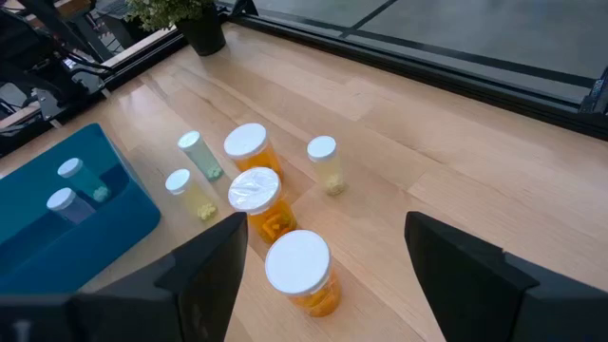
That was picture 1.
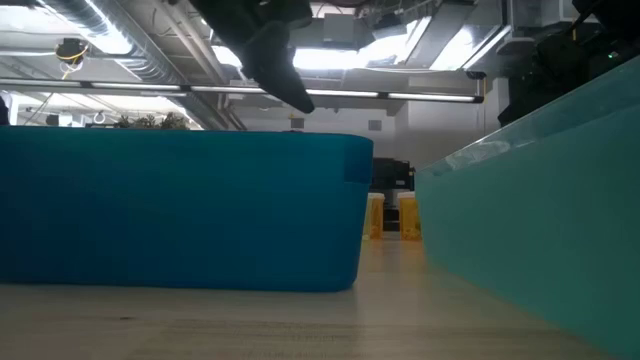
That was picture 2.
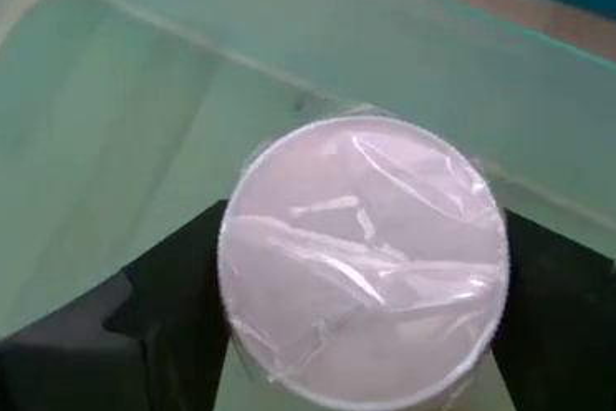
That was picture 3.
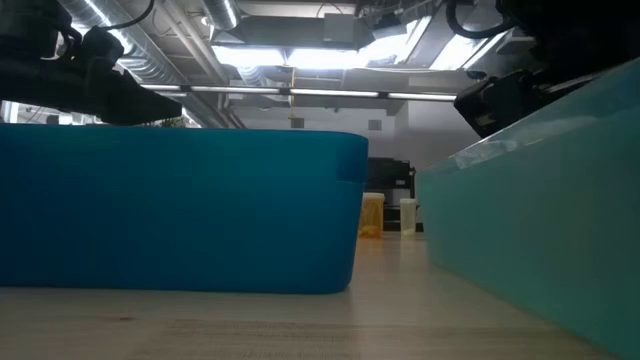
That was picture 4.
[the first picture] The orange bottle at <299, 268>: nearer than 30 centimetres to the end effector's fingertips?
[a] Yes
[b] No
[a] Yes
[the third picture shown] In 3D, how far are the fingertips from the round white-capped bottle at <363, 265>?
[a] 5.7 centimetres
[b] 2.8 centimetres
[b] 2.8 centimetres
